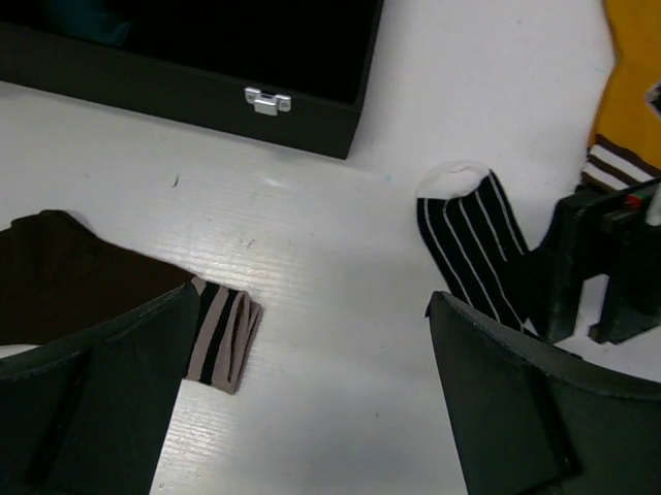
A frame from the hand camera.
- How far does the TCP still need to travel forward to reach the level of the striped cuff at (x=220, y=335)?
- 57 millimeters
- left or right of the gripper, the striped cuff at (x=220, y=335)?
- left
